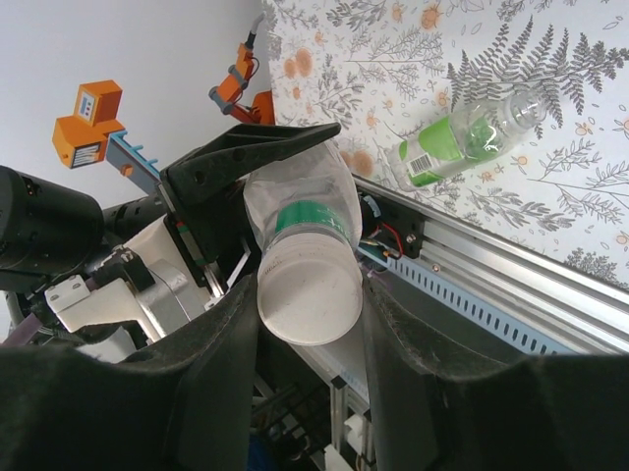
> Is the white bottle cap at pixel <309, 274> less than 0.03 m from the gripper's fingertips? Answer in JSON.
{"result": true}
